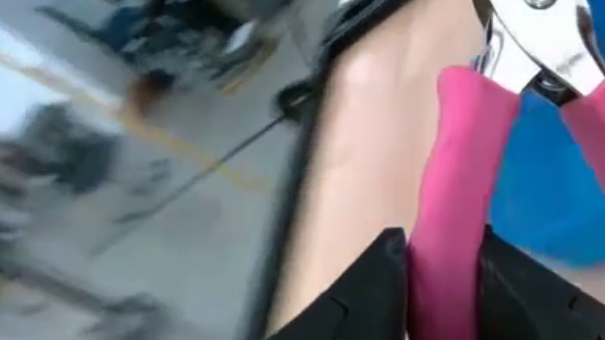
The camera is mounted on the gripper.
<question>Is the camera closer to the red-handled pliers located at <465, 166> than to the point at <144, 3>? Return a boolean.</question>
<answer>True</answer>
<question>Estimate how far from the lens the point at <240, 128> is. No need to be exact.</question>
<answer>About 381 cm</answer>
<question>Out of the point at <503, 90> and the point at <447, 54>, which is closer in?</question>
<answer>The point at <503, 90></answer>
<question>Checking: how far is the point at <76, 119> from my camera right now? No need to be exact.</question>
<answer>About 448 cm</answer>
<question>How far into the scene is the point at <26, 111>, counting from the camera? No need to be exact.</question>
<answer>About 434 cm</answer>
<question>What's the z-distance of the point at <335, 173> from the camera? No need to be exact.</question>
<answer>About 50 cm</answer>
